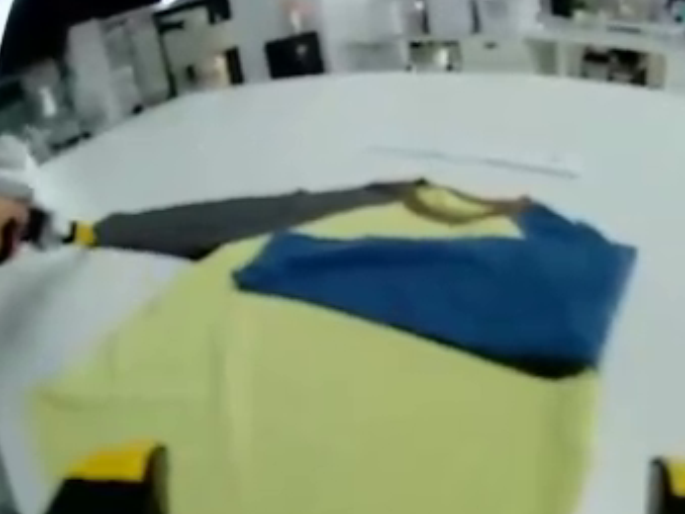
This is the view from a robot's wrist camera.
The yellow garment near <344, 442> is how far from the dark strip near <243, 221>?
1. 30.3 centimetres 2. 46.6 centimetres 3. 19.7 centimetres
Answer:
1
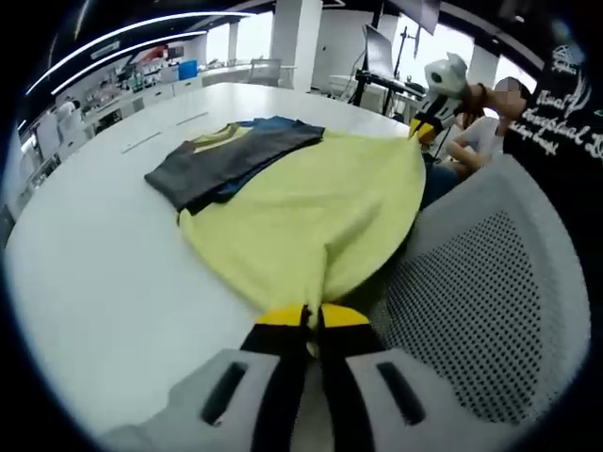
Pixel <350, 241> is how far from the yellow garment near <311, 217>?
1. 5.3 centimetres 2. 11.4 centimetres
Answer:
1
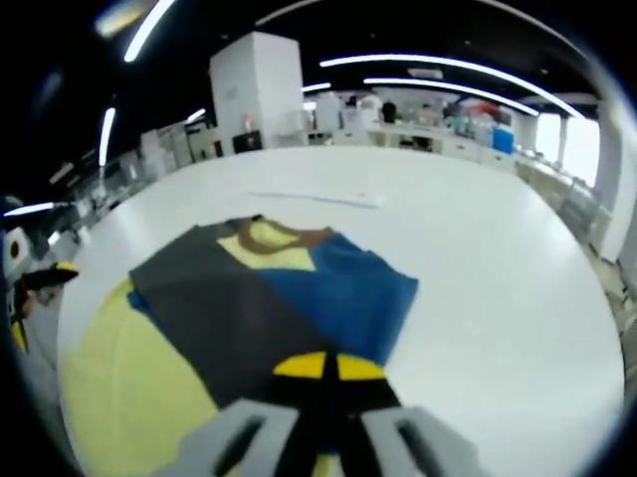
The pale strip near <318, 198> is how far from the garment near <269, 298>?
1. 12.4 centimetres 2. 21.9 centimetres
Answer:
2
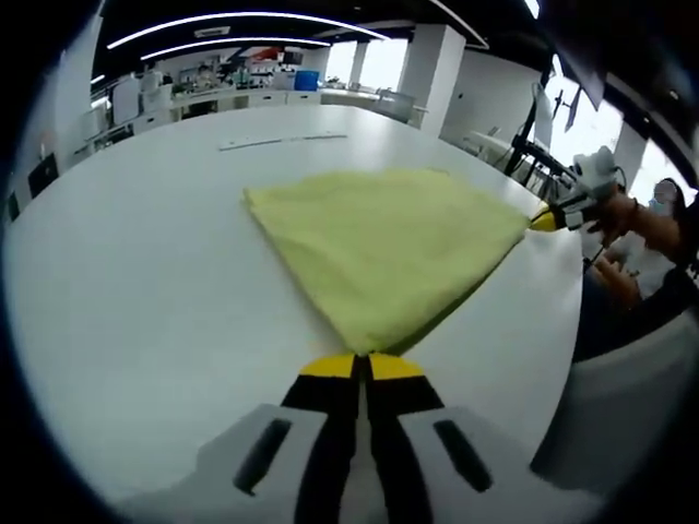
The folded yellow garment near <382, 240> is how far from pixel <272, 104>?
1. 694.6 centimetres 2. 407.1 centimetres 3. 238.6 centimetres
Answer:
3
